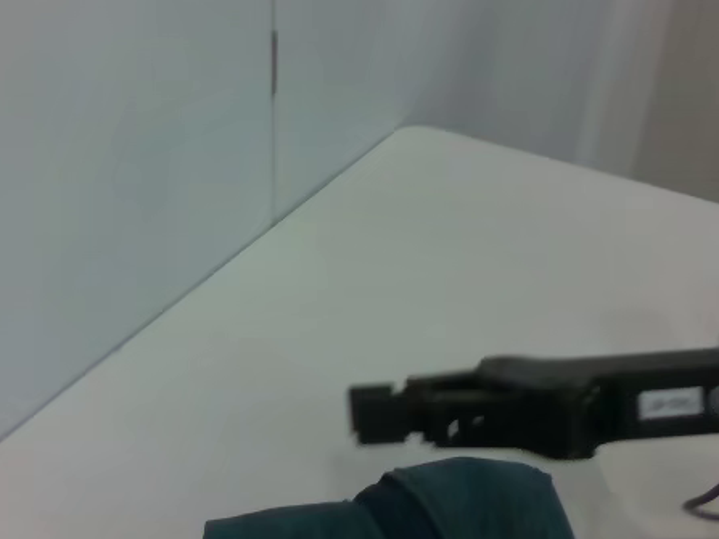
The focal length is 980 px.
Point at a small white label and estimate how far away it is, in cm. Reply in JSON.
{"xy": [671, 403], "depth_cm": 38.9}
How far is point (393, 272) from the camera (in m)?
0.661
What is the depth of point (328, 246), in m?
0.687
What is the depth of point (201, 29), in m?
0.549
